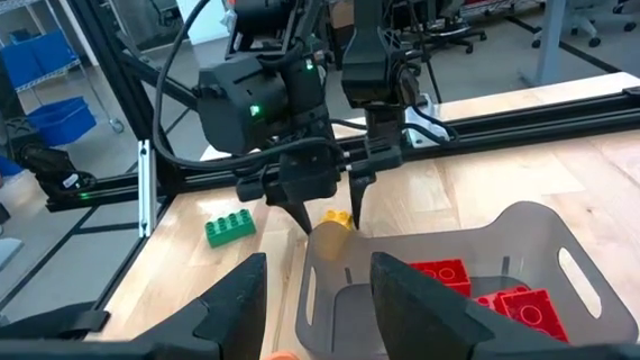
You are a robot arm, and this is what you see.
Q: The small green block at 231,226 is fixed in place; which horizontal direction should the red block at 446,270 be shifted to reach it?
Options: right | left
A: left
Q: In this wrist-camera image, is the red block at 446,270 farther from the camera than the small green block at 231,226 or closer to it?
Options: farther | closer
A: closer
